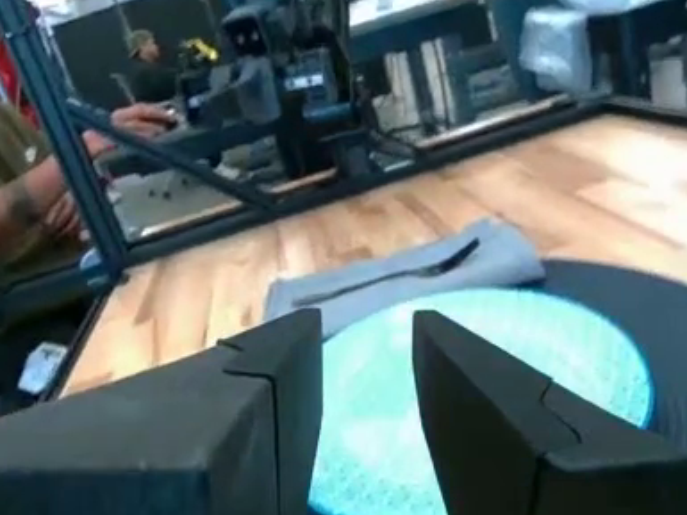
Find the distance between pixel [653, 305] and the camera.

About 0.394 metres

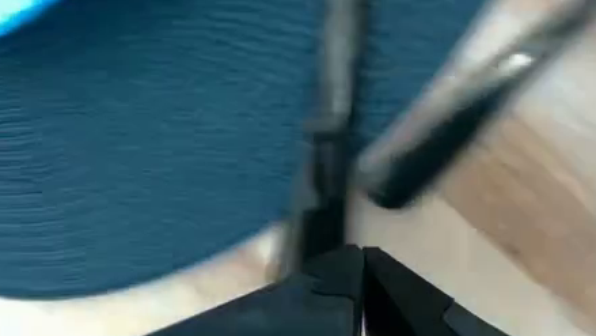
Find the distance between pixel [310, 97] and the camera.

About 0.117 metres

